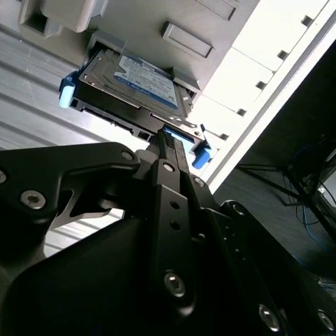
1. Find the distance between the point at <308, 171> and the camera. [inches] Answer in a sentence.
The distance from the camera to the point at <308, 171> is 54 in.
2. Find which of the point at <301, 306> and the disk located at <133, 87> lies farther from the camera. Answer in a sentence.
Between the disk located at <133, 87> and the point at <301, 306>, the one that lies farther from the camera is the disk located at <133, 87>.
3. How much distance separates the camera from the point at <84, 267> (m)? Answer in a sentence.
The distance from the camera to the point at <84, 267> is 0.06 m.
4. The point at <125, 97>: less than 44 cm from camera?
yes
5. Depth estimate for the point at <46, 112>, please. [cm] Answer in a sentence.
The estimated depth of the point at <46, 112> from the camera is 35 cm.
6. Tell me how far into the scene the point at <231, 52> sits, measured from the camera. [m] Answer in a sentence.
From where the picture was taken, the point at <231, 52> is about 0.32 m away.
